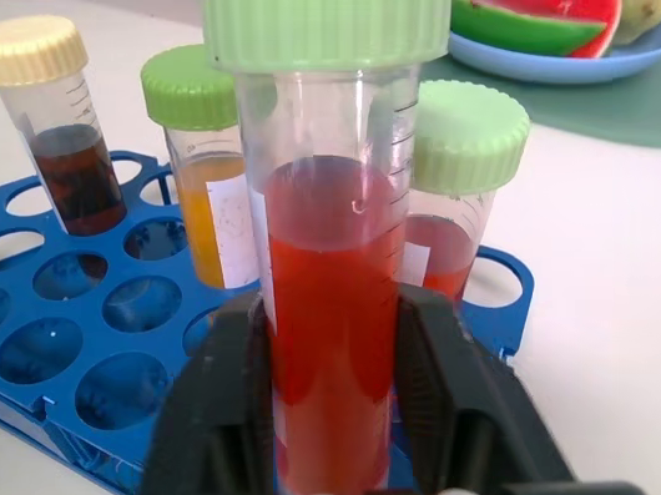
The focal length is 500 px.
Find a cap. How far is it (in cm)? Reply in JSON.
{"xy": [252, 34], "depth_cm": 6.0}
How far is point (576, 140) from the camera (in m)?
0.332
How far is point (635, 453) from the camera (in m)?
0.175
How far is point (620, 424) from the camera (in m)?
0.183
